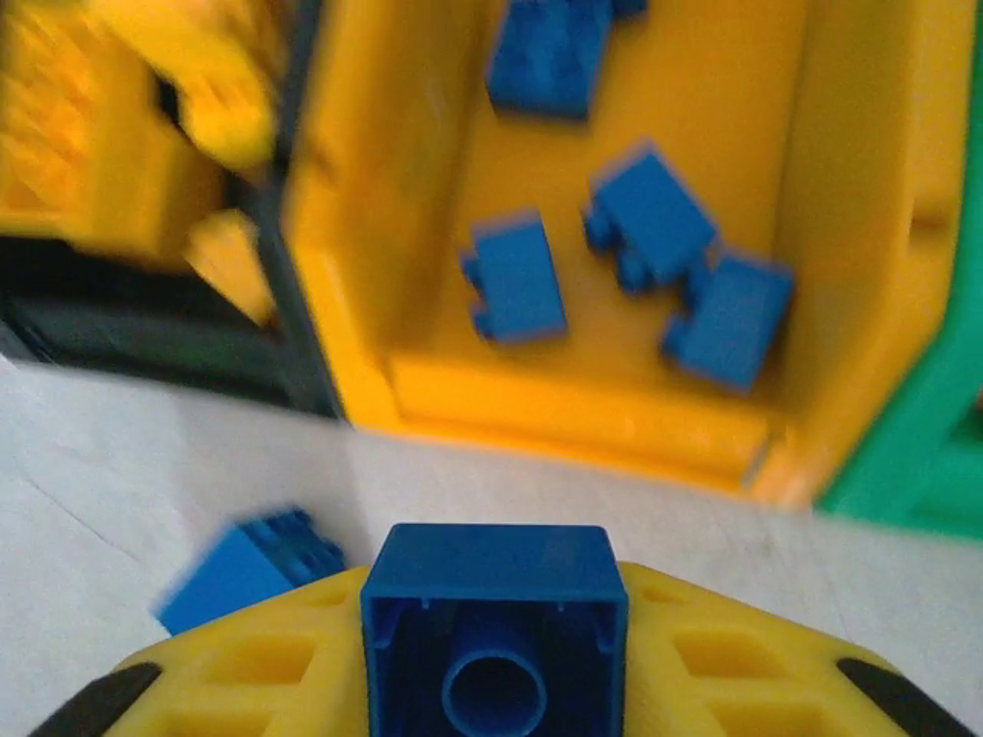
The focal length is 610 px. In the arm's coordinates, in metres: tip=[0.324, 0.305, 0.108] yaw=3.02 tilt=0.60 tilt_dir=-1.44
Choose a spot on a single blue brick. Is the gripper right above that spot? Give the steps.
Single blue brick: pixel (495, 622)
Going straight down, the gripper lands at: (493, 598)
Offset right in the image: about 0.004 m
Offset up in the image: about 0.001 m
Image right, in the arm's axes = (cos(yaw), sin(yaw)) = (cos(3.02), sin(3.02)) = (-0.993, 0.121)
Image up, in the arm's axes = (-sin(yaw), cos(yaw)) = (-0.121, -0.993)
Move = offset right * image right + offset up * image up = 0.004 * (-0.993, 0.121) + 0.001 * (-0.121, -0.993) = (-0.004, -0.001) m
New position = tip + move = (0.324, 0.305) + (-0.004, -0.001) = (0.320, 0.304) m
Distance to move = sqrt((-0.004)^2 + (-0.001)^2) = 0.004 m
Lined up (within 0.02 m)? 0.004 < 0.02, so yes
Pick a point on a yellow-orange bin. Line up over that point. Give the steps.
Yellow-orange bin: pixel (569, 410)
Going straight down, the gripper lands at: (493, 598)
Offset right in the image: about 0.010 m
Offset up in the image: about 0.031 m
Image right, in the arm's axes = (cos(yaw), sin(yaw)) = (cos(3.02), sin(3.02)) = (-0.993, 0.121)
Image up, in the arm's axes = (-sin(yaw), cos(yaw)) = (-0.121, -0.993)
Move = offset right * image right + offset up * image up = 0.010 * (-0.993, 0.121) + 0.031 * (-0.121, -0.993) = (-0.014, -0.030) m
New position = tip + move = (0.324, 0.305) + (-0.014, -0.030) = (0.310, 0.275) m
Distance to move = sqrt((-0.014)^2 + (-0.030)^2) = 0.033 m
Already lined up (within 0.02 m)? 0.033 >= 0.02, so no
